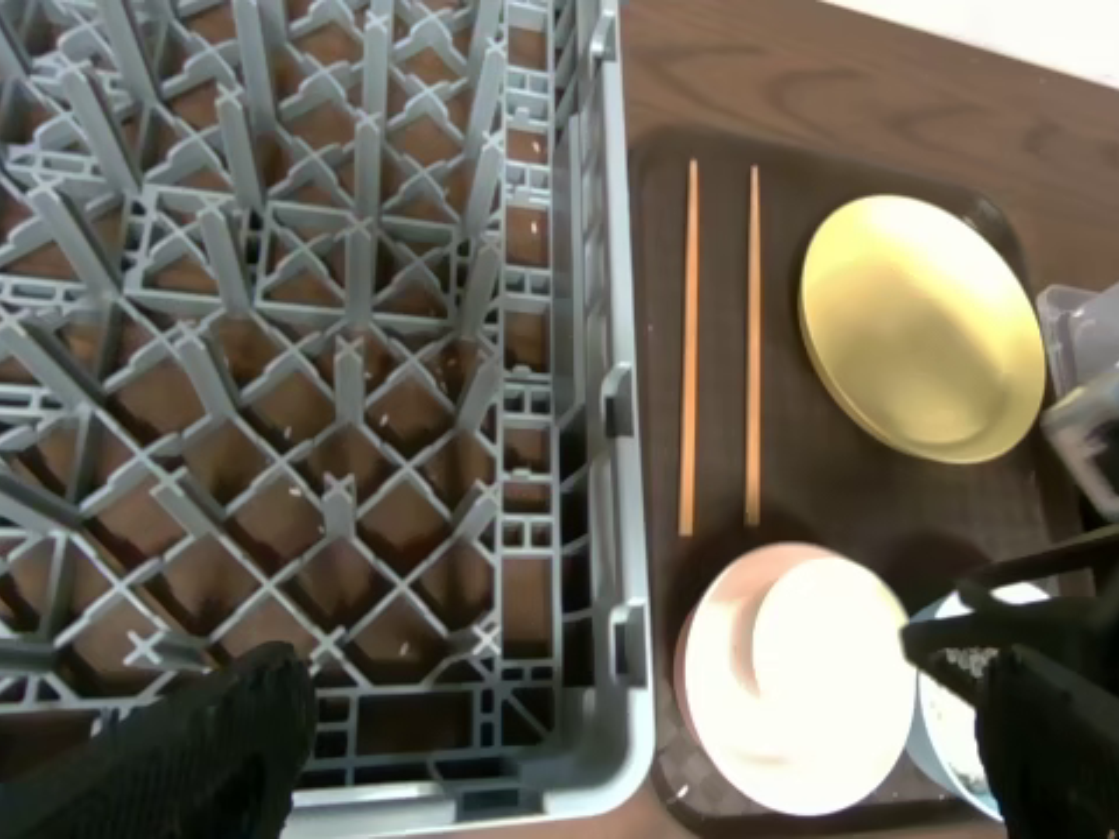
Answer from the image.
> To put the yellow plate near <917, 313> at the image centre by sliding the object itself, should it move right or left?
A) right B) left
B) left
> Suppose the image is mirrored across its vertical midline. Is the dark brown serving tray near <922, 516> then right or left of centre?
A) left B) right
A) left
